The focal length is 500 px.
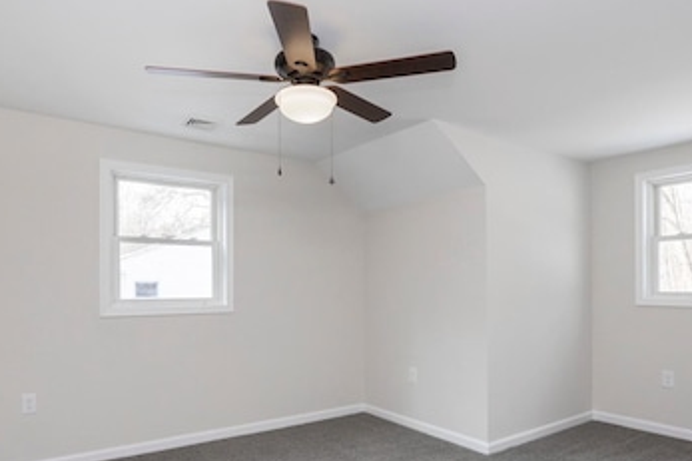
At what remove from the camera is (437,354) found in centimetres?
410

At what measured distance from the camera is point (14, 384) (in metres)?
3.24

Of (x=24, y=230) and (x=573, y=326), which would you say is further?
(x=573, y=326)

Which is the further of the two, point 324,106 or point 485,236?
point 485,236

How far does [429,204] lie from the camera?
4.29 metres

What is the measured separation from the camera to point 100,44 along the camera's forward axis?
8.38 feet

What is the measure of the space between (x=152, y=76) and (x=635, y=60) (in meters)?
2.54

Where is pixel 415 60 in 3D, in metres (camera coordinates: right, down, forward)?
(0.28, -0.64, 2.05)

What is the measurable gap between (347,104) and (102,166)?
2169 millimetres

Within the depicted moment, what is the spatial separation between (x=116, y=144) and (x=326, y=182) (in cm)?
180

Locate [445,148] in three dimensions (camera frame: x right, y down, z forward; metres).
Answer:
(0.73, -0.57, 3.72)

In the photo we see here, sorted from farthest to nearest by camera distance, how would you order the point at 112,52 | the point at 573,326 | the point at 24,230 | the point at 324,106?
the point at 573,326
the point at 24,230
the point at 112,52
the point at 324,106

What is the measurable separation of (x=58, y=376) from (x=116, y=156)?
161 centimetres

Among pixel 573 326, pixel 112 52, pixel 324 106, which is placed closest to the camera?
pixel 324 106

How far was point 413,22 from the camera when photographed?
7.54ft

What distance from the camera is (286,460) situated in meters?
3.47

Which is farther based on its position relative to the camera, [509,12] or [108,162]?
[108,162]

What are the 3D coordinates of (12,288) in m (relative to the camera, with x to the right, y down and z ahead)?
(-2.19, 0.40, 3.31)

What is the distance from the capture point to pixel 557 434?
4.02 metres

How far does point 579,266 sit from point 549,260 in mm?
472

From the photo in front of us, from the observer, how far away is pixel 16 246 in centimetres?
335

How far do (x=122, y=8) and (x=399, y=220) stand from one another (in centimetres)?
289

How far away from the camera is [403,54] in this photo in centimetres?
257
